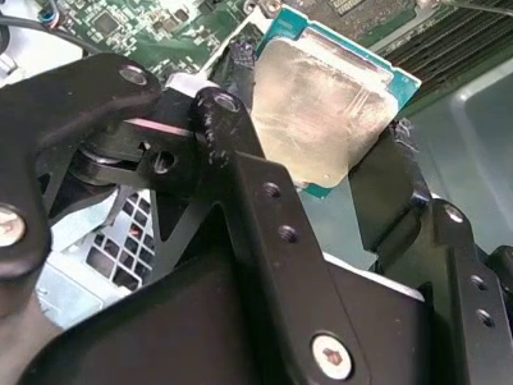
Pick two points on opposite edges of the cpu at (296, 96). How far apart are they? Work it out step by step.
Actual span ≈ 4.0 cm
Edge pixels: (255, 73), (373, 141)
Span in the image = √((373 - 255)² + (141 - 73)²) = 136 px
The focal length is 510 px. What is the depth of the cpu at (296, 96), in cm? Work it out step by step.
Depth = focal length × actual span / span in the image = 510 × 4.0 / 136 = 15.0 cm
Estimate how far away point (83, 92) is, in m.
0.09
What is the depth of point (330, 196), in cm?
33.0
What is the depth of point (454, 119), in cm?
30.3
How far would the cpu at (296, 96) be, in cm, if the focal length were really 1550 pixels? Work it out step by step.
Depth = focal length × actual span / span in the image = 1550 × 4.0 / 136 = 45.6 cm
